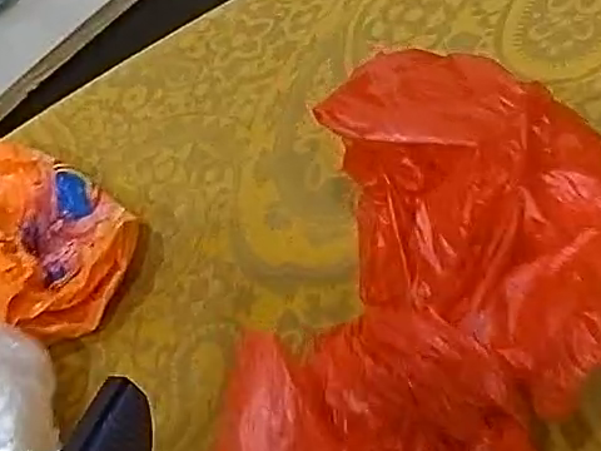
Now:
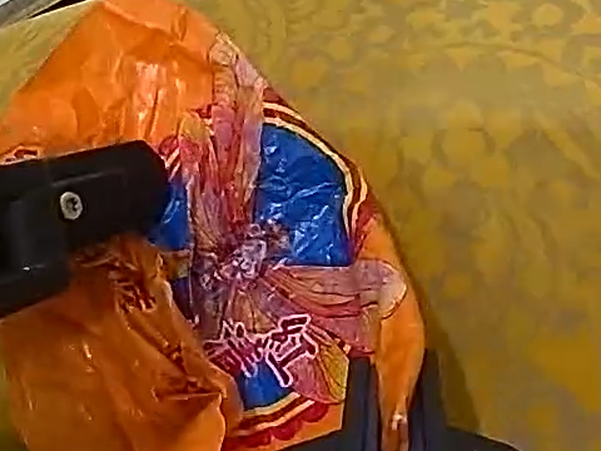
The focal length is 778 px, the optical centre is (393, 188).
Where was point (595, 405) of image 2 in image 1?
[228, 260]
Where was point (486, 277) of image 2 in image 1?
[179, 224]
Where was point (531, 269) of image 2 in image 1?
[198, 214]
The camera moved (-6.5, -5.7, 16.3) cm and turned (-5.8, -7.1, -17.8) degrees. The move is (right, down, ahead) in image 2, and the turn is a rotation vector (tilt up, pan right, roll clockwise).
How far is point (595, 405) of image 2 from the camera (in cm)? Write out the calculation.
In image 1: (228, 260)
Lens distortion: too large to triangulate
Estimated depth ≈ 13.6 cm
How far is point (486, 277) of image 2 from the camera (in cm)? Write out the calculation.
In image 1: (179, 224)
Lens distortion: too large to triangulate
Estimated depth ≈ 16.0 cm
